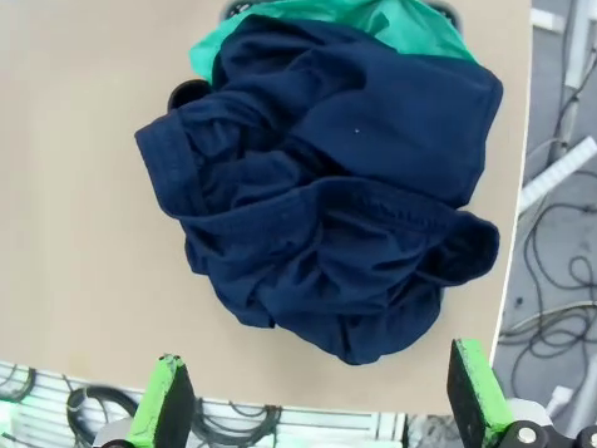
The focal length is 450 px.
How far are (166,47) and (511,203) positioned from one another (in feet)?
1.530

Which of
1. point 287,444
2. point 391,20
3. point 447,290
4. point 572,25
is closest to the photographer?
point 391,20

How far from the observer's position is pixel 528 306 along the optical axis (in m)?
1.427

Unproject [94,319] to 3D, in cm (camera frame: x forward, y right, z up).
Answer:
(60.4, -29.5, -13.1)

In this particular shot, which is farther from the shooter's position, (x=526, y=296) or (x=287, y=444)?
(x=526, y=296)

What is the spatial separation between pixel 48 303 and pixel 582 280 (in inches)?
62.41

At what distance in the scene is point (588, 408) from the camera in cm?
142.3

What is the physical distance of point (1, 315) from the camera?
62.4 cm

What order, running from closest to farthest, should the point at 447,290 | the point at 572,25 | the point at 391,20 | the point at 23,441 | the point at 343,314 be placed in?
1. the point at 391,20
2. the point at 343,314
3. the point at 447,290
4. the point at 23,441
5. the point at 572,25

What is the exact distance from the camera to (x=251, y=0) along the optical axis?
15.55 inches

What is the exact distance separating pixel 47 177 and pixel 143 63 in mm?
209

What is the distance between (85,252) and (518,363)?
147.5cm

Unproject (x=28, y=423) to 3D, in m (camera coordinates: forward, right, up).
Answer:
(0.819, -0.610, -0.423)

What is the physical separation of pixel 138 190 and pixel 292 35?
1.006 ft

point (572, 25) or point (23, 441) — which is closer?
point (23, 441)

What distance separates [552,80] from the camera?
1290 mm

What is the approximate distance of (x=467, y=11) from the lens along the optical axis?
0.482m

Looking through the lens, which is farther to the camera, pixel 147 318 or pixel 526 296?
pixel 526 296

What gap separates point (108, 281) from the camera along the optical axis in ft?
1.936

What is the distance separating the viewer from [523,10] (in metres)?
0.473

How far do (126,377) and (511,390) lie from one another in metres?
1.414

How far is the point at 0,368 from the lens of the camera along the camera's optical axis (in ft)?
2.626

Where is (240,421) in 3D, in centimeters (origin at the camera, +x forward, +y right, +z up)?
(76.7, -11.0, -35.2)
